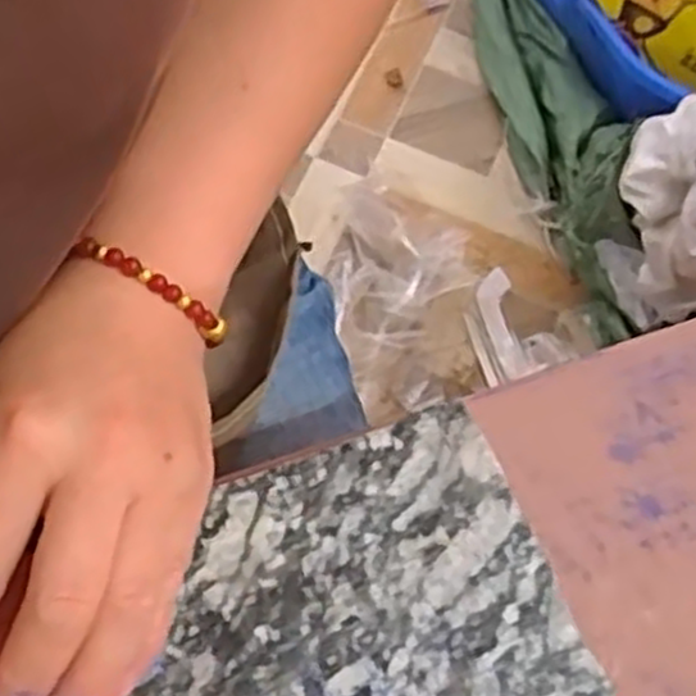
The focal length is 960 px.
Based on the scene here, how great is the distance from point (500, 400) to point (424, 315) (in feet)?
2.617

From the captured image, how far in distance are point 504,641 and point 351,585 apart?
4.9 cm

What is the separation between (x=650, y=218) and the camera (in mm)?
1029

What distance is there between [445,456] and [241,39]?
0.511 feet

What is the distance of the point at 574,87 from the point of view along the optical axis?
1.222m

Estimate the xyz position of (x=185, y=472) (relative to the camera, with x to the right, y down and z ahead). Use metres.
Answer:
(-0.048, 0.036, 0.273)

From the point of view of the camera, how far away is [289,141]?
335 mm

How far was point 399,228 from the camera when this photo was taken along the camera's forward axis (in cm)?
116.1

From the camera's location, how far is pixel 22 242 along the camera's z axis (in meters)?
0.255

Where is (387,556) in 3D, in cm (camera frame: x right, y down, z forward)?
(1.2, 6.6, 30.3)

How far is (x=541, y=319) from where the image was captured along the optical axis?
1.175 metres

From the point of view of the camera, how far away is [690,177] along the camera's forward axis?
3.269 feet

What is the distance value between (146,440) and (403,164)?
1.038m

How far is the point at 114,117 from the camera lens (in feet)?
0.802

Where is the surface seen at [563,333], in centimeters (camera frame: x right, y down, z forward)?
(25.1, -1.7, 117.0)

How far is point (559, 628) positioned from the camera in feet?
0.986

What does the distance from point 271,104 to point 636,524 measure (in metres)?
0.189

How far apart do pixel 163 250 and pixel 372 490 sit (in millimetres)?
102
